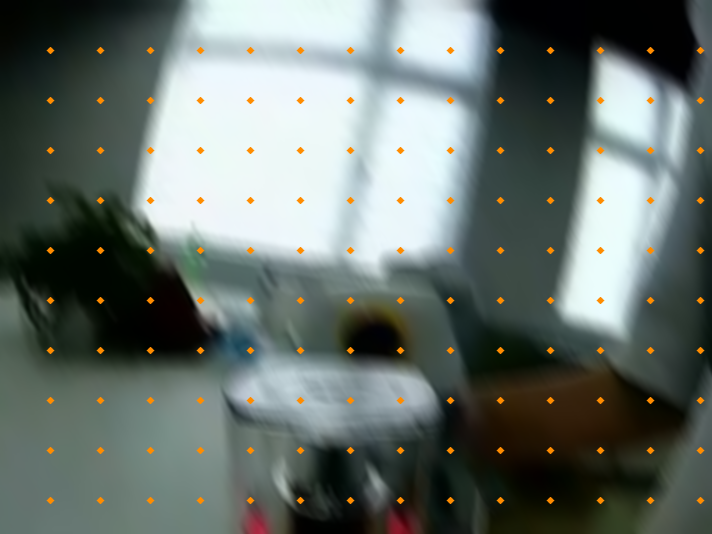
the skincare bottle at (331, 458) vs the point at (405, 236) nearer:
The skincare bottle at (331, 458).
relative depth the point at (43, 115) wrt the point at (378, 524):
215.6 cm.
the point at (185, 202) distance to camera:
239.2 cm.
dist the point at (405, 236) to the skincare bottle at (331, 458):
239.8 cm.
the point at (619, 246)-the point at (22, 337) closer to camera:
The point at (22, 337).
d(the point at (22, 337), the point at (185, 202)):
165.2 cm.
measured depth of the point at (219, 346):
98.0 cm.
